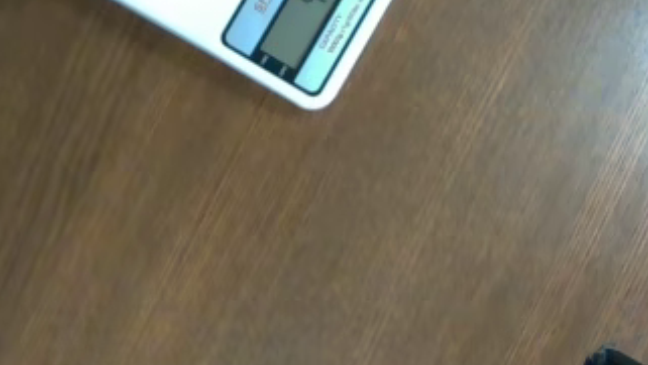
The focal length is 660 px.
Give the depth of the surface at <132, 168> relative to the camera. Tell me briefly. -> The depth is 33.3 centimeters.
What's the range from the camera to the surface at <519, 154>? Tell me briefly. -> Estimated at 33.5 centimeters.
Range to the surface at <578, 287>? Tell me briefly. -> The surface at <578, 287> sits about 33.4 centimeters away.
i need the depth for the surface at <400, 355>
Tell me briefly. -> Close to 33.3 centimeters.
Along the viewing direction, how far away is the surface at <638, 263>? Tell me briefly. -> Roughly 33.5 centimeters from the viewpoint.
